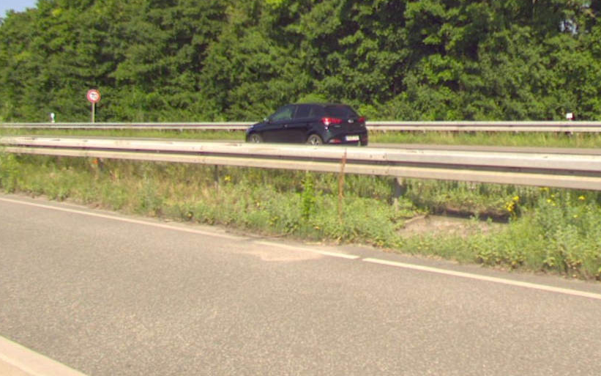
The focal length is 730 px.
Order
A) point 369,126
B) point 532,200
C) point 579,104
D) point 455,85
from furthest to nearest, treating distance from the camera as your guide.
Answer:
point 455,85 > point 579,104 > point 369,126 > point 532,200

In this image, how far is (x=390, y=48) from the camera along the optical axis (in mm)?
31291

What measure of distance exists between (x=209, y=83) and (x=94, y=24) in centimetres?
1043

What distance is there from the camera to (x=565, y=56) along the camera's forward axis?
25548 millimetres

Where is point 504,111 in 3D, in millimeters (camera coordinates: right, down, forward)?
(7975, -2860, 27698)

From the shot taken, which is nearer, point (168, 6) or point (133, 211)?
point (133, 211)

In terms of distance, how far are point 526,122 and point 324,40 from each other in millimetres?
11133

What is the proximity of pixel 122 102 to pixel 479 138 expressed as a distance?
26.7m

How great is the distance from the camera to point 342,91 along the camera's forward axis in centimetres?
3349

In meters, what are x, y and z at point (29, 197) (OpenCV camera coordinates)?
(-5.00, 0.12, 14.47)

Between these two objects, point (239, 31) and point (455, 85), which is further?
point (239, 31)

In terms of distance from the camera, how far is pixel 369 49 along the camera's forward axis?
1241 inches

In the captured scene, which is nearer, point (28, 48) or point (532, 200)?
point (532, 200)

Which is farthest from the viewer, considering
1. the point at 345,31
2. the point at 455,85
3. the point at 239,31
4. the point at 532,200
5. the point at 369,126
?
the point at 239,31

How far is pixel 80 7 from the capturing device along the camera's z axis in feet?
164

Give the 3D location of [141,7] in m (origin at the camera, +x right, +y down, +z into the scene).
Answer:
(-9.92, -11.08, 46.70)

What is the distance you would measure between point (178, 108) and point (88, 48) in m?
8.59

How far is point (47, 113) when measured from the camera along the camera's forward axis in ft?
186

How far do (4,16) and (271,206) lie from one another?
55.8 metres

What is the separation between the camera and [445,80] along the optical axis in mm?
29271

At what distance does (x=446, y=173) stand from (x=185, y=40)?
35.8 metres

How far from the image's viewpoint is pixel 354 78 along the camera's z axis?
109 feet

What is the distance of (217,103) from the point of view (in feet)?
139
